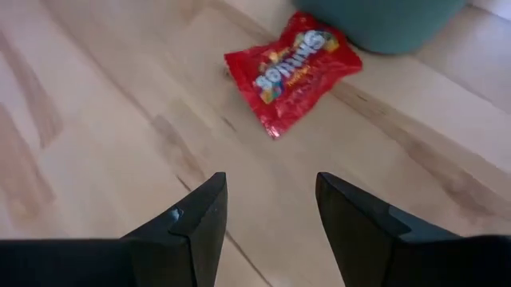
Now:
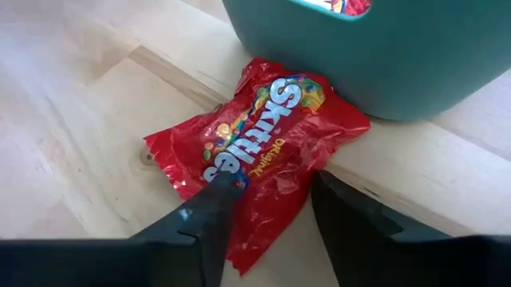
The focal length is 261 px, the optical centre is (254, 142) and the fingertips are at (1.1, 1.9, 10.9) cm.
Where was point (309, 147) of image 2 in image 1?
[324, 74]
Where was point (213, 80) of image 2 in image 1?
[268, 24]
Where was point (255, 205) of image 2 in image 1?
[286, 104]
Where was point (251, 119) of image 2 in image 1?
[291, 52]
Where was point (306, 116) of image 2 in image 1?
[325, 55]
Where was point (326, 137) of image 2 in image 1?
[335, 70]
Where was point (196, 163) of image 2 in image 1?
[253, 73]
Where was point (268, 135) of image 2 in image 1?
[300, 63]
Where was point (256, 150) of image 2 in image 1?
[292, 70]
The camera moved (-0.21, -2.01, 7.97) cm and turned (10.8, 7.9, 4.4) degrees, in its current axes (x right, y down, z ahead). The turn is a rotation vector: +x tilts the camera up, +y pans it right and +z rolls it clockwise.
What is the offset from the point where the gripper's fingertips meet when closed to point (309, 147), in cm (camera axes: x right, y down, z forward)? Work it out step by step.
Match in image 1: (324, 74)
Lens distortion: small
Without the rotation = (324, 74) rotated by (-10.8, -7.9, -4.4) degrees = (282, 122)
Disparity in x = 282 - 309 = -27 px
Pixels from centre = 282 - 254 = 28 px
Depth = (focal length · move right - pixels from centre · move ahead) / disparity = (261 · (-0.21) - 28 · 7.97) / (-27) = (-54.81 - 223.16) / (-27) = -277.97 / (-27) = 10.3 cm
Right of the camera = (x - centre x) · depth / focal length = (309 - 254) · 10.3 / 261 = 2.2 cm
Down from the camera = (y - centre y) · depth / focal length = (147 - 142) · 10.3 / 261 = 0.2 cm
From the fingertips = (right, down, depth) - fingertips = (2.2, 0.2, 10.3) - (1.1, 1.9, 10.9) = (1.1, -1.7, -0.6) cm
Is that point where the fingertips would close? maybe
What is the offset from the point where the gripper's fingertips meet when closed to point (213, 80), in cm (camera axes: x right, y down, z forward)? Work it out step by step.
Match in image 1: (268, 24)
Lens distortion: small
Without the rotation = (268, 24) rotated by (-10.8, -7.9, -4.4) degrees = (225, 80)
Disparity in x = 225 - 213 = 12 px
Pixels from centre = 225 - 254 = -29 px
Depth = (focal length · move right - pixels from centre · move ahead) / disparity = (261 · (-0.21) - (-29) · 7.97) / 12 = (-54.81 - (-231.13)) / 12 = 176.32 / 12 = 14.7 cm
Right of the camera = (x - centre x) · depth / focal length = (213 - 254) · 14.7 / 261 = -2.3 cm
Down from the camera = (y - centre y) · depth / focal length = (80 - 142) · 14.7 / 261 = -3.5 cm
From the fingertips = (right, down, depth) - fingertips = (-2.3, -3.5, 14.7) - (1.1, 1.9, 10.9) = (-3.4, -5.4, 3.8) cm
Is that point where the fingertips would close? no
